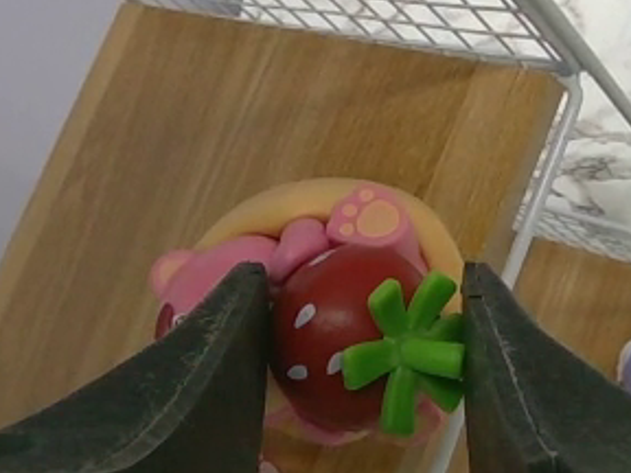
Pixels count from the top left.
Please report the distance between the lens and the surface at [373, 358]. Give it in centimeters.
About 13.7 cm from the camera.

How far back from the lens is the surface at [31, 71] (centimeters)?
Maybe 59.6 cm.

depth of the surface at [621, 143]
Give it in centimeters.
Close to 46.0 cm.

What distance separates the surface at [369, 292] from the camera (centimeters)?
Around 14.3 cm.

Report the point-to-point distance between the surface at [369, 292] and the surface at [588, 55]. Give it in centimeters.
They're about 9.8 cm apart.

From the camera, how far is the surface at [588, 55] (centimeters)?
20.2 cm or so.

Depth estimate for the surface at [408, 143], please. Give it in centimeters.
The depth is 22.3 cm.

